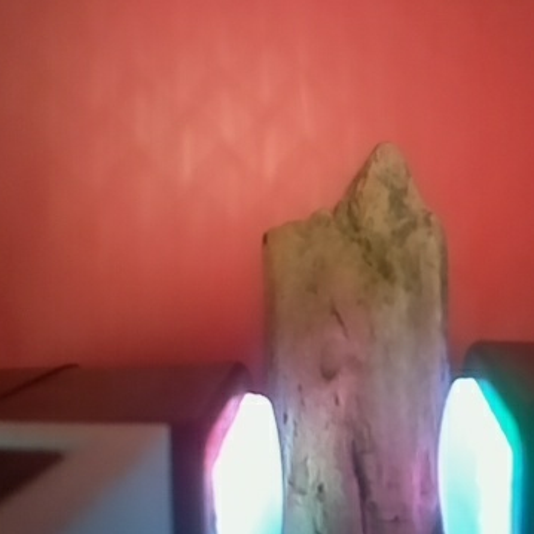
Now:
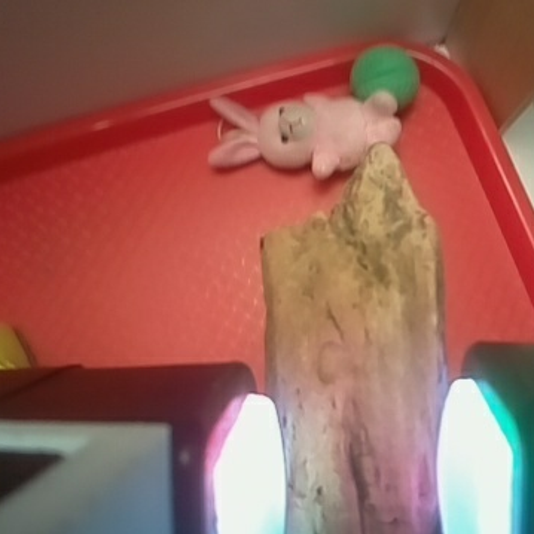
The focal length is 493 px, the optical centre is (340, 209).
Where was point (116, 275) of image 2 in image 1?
out of view
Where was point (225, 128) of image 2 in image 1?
out of view
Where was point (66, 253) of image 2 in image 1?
out of view
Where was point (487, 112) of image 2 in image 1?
out of view
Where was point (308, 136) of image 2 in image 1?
out of view
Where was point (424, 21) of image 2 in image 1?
out of view
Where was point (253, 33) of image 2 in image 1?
out of view
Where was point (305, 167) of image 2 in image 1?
out of view
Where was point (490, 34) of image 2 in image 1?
out of view
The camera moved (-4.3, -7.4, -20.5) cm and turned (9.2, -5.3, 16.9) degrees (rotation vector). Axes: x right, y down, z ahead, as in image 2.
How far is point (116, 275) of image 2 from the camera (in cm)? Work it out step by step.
In image 1: out of view, so can't triangulate
Estimated depth ≈ 26.4 cm
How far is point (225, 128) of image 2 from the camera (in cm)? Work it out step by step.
In image 1: out of view, so can't triangulate
Estimated depth ≈ 29.1 cm
